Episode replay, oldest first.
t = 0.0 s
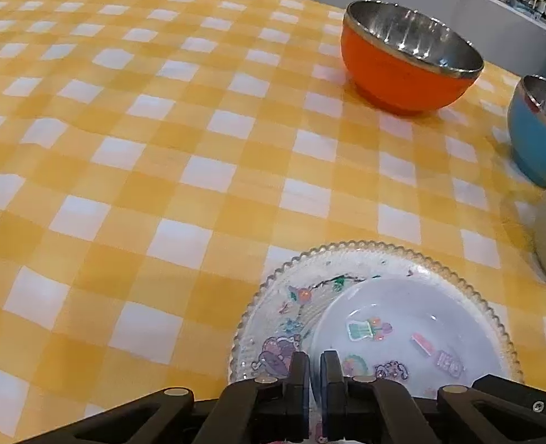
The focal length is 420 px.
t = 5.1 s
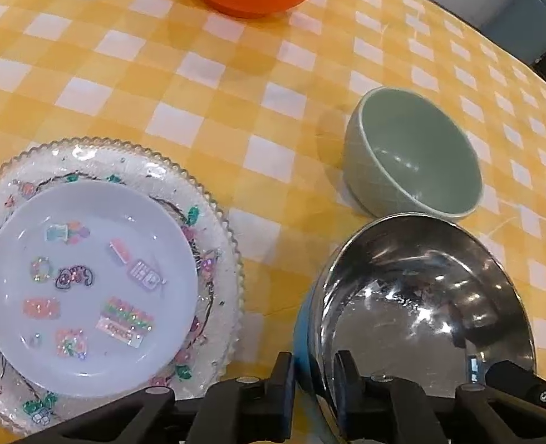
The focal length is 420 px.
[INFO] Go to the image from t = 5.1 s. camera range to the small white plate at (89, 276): 6.6 inches
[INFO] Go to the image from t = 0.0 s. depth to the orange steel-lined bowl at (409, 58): 10.7 inches
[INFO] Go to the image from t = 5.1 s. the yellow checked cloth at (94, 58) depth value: 9.5 inches
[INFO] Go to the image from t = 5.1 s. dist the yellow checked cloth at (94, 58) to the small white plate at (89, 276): 6.1 inches
